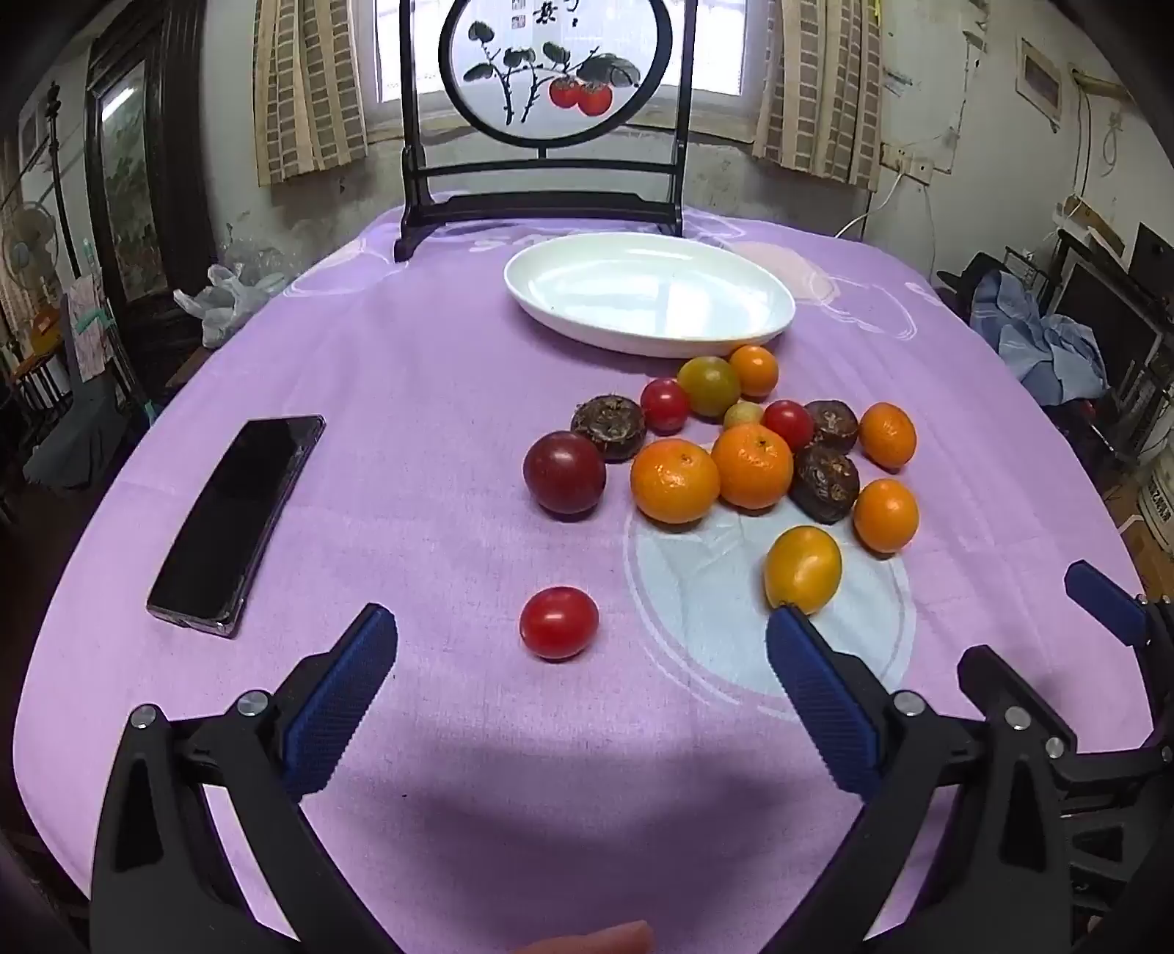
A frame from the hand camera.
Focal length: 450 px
In a horizontally flipped copy of this photo, is the red tomato seen at x=560, y=617 to the right or left of the black phone?
Answer: Left
Suppose the black phone is rotated so it points at the red tomato seen at x=560, y=617. Does it then point right or left in the camera's view?
Answer: Right
